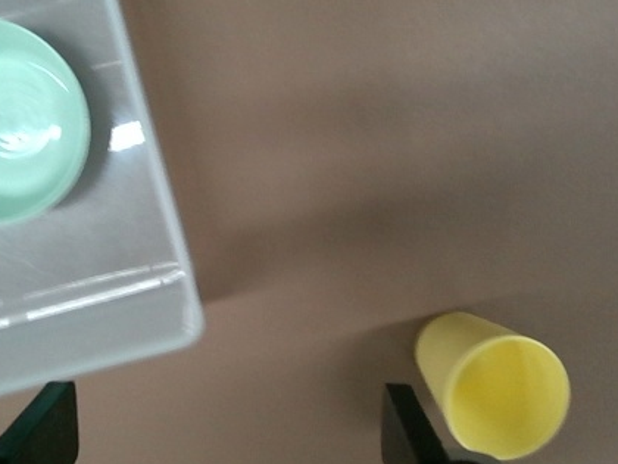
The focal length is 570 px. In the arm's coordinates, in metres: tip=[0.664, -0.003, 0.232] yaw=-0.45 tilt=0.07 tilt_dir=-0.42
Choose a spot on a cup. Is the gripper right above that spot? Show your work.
Cup: pixel (501, 388)
Spot straight below the gripper: (228, 268)
Gap right in the picture ≈ 0.179 m
Gap up in the picture ≈ -0.080 m
Picture right, in the arm's axes = (cos(yaw), sin(yaw)) = (cos(-0.45), sin(-0.45)) = (0.900, -0.435)
Picture up, in the arm's axes = (-sin(yaw), cos(yaw)) = (0.435, 0.900)
Move = gap right × picture right + gap up × picture up = 0.179 × (0.900, -0.435) + (-0.080) × (0.435, 0.900) = (0.126, -0.150) m
New position = tip + move = (0.664, -0.003) + (0.126, -0.150) = (0.790, -0.153) m
Distance to move = √(0.126² + (-0.150)²) = 0.196 m
Lined up (within 0.02 m)? 0.196 ≥ 0.02, so no
